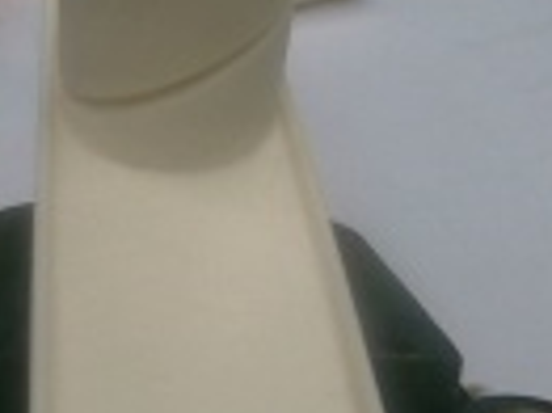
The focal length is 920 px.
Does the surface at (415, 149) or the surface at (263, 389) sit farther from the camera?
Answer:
the surface at (415, 149)
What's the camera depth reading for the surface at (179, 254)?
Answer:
8.9 centimetres
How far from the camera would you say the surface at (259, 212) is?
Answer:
9.5 centimetres
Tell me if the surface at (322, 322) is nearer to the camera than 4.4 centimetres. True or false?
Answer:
false
